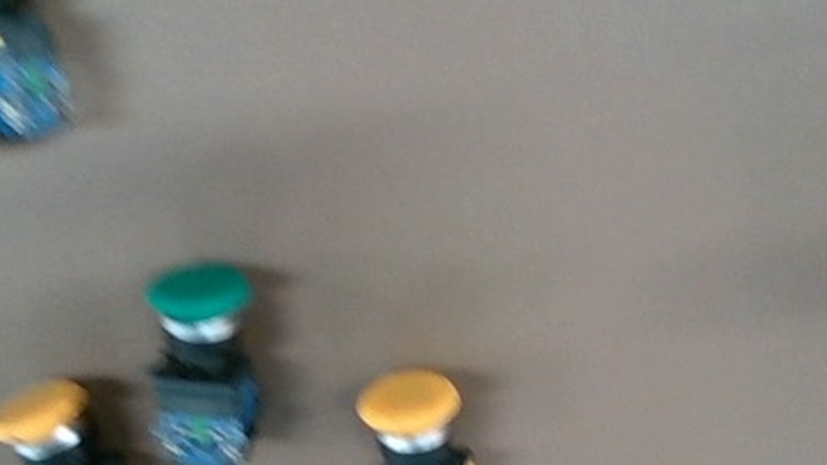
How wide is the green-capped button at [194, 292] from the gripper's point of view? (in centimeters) 3.7 centimeters
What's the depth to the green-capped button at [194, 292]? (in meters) 0.334 meters
